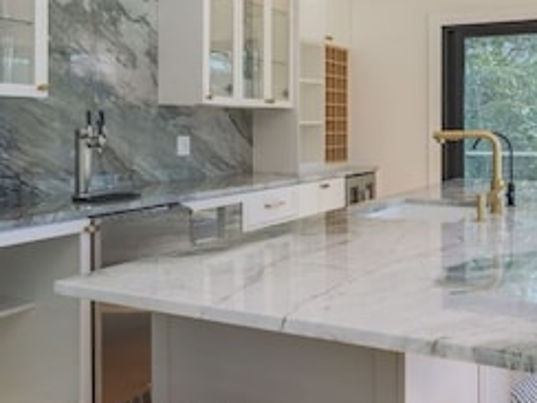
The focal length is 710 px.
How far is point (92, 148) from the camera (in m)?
3.098
